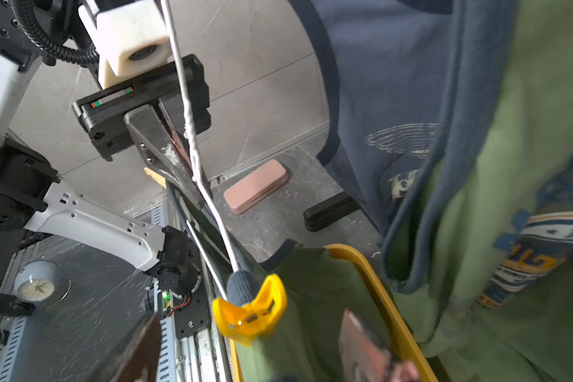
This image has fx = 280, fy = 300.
The small yellow bin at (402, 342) is located 0.396 metres from the end effector's fingertips.
The yellow clothespin at (242, 322) is located 0.025 metres from the end effector's fingertips.
